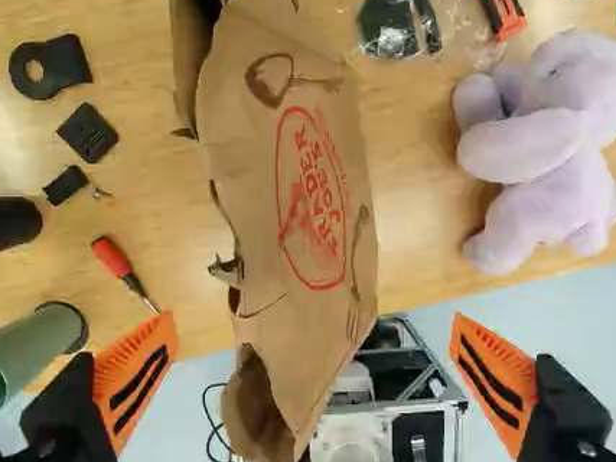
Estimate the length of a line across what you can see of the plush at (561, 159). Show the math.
True span ≈ 24.2 cm
Edge pixels: (552, 38), (568, 241)
Span in the image = √((568 − 552)² + (241 − 38)²) = 204 px
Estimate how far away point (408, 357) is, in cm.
99.3
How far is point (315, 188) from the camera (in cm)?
37.1
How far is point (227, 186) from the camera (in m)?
0.219
